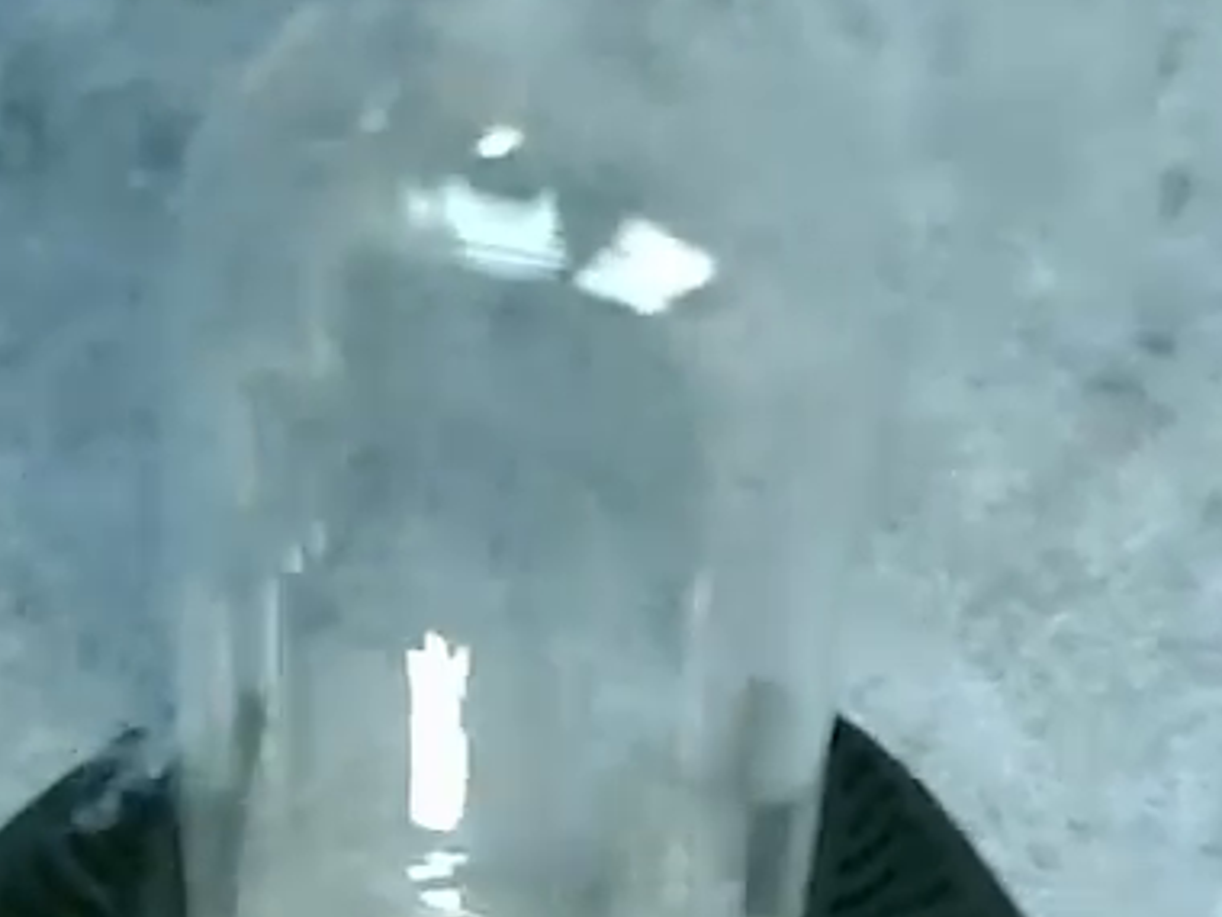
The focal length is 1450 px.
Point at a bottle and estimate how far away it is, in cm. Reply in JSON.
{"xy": [532, 342], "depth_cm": 10.0}
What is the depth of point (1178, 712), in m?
0.117
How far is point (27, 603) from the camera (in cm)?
11.8
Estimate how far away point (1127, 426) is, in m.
0.107
